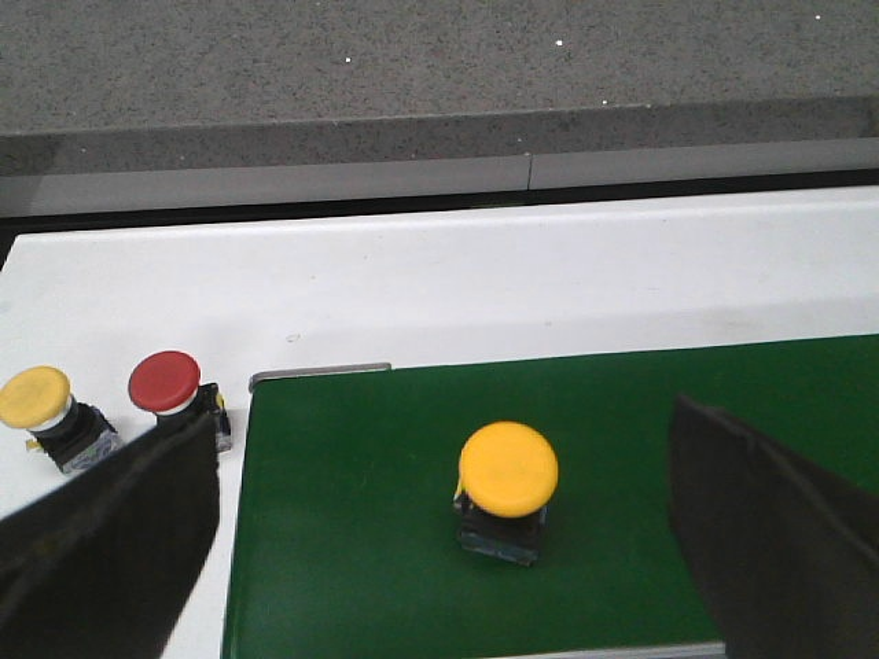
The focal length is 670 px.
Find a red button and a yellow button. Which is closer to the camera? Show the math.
Red button: at (162, 383), depth ~ 36.7 cm
Yellow button: at (508, 467), depth ~ 27.8 cm
Comparison: 27.8 < 36.7
Closer to the camera: yellow button
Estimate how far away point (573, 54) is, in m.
0.500
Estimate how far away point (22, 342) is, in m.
0.476
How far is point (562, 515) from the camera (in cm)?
32.3
